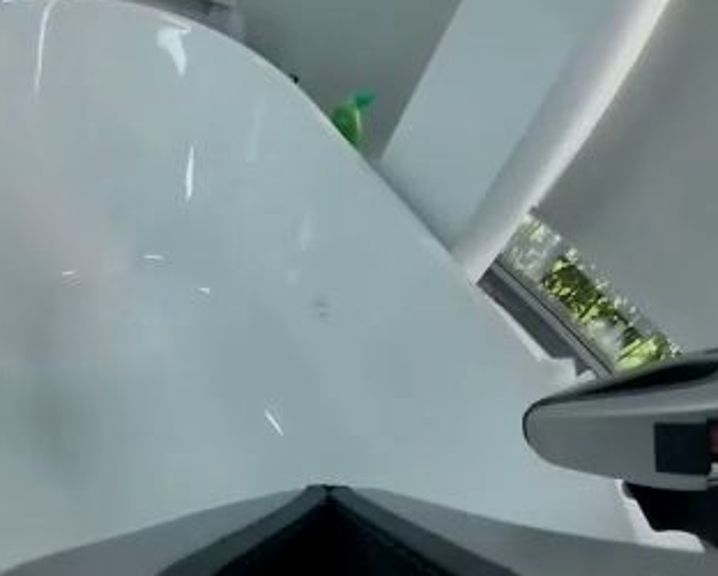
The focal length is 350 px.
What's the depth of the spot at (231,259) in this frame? Close to 29.0 inches.
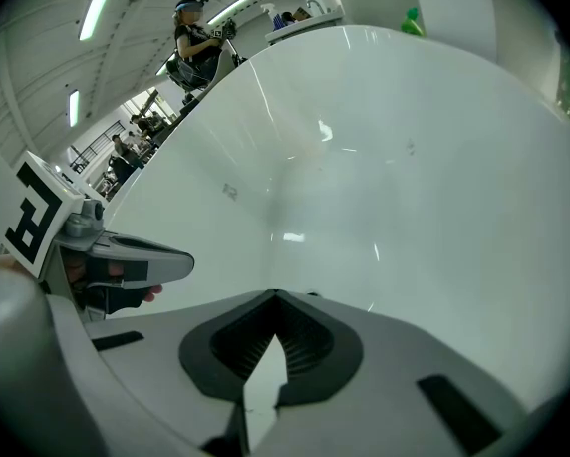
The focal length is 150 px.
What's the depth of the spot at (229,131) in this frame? Close to 18.9 inches.
